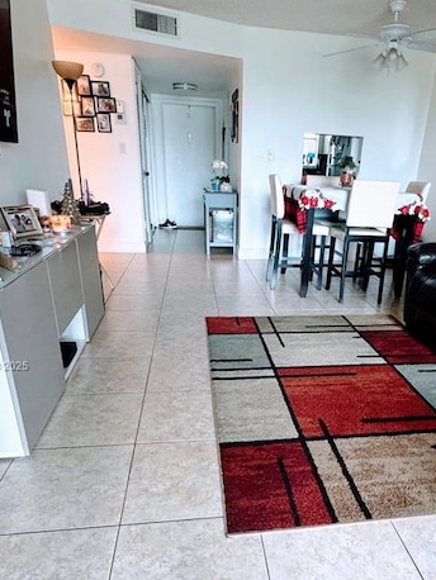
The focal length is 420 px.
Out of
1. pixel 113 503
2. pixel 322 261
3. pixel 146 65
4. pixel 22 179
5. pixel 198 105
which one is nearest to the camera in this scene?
pixel 113 503

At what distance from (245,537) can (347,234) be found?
2.93m

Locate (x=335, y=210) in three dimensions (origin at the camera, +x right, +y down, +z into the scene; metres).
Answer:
(1.12, -0.69, 4.01)

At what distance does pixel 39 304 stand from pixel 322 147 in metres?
4.24

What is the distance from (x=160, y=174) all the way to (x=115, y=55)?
2.55 m

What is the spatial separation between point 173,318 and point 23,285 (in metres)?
1.57

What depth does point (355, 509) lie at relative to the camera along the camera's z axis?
52.2 inches

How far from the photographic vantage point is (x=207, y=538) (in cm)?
124

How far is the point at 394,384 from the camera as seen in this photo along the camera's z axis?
2.21m

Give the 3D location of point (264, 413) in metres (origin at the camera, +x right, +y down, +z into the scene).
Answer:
(0.23, 0.62, 1.97)

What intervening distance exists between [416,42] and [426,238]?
2043 millimetres

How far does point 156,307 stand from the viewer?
356 centimetres

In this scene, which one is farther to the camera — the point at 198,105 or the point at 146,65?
the point at 198,105

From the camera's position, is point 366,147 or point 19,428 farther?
point 366,147

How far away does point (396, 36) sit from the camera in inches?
148

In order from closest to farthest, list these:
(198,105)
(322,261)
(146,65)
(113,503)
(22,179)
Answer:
(113,503), (22,179), (322,261), (146,65), (198,105)

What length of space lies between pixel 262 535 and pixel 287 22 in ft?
15.9

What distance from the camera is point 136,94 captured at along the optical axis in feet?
17.3

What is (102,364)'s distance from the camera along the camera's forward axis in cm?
253

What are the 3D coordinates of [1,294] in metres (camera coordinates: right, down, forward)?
(-0.73, 0.04, 1.58)

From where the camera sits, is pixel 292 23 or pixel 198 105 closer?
pixel 292 23

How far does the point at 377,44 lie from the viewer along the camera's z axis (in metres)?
4.89

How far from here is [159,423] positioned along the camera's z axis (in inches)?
74.3
